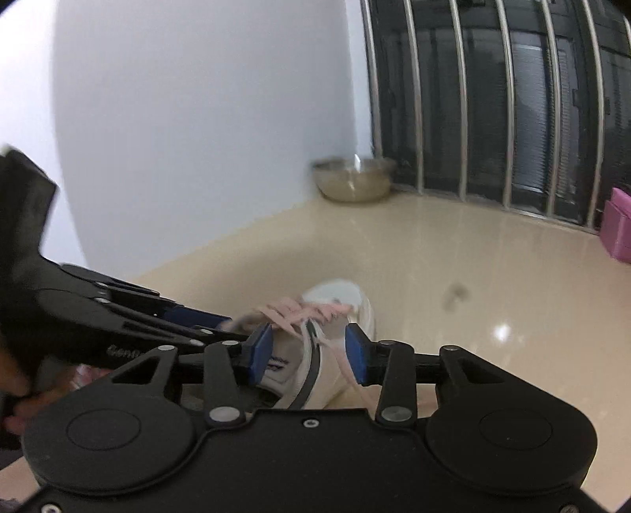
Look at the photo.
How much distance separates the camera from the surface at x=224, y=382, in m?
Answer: 0.067m
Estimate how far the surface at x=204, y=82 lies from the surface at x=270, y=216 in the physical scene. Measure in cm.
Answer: 34.8cm
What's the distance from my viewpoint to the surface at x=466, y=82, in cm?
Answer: 56.9cm
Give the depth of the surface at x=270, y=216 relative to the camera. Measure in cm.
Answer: 69.0cm
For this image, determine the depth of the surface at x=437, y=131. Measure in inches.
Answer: 28.1in
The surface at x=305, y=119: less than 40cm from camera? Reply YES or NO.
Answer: NO
